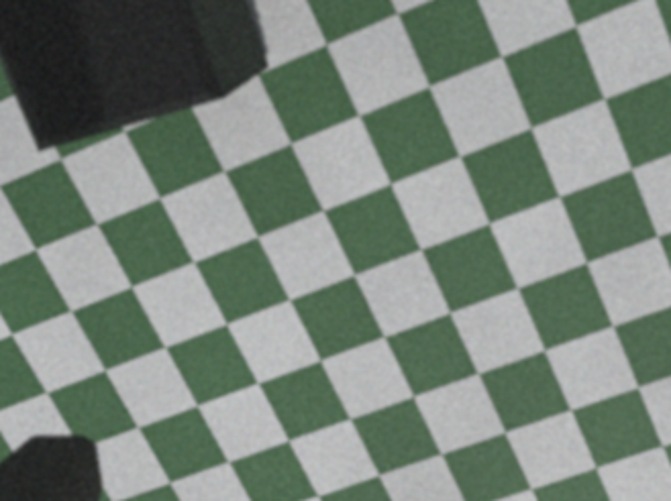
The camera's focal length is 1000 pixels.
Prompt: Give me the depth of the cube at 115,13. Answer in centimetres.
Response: 11.1 centimetres

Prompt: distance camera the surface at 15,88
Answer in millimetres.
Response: 117 millimetres

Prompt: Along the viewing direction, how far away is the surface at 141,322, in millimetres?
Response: 151 millimetres

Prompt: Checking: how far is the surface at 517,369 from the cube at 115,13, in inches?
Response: 2.9 inches

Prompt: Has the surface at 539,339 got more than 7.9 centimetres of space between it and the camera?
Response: yes

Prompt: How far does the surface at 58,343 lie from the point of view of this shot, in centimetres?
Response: 15.4 centimetres

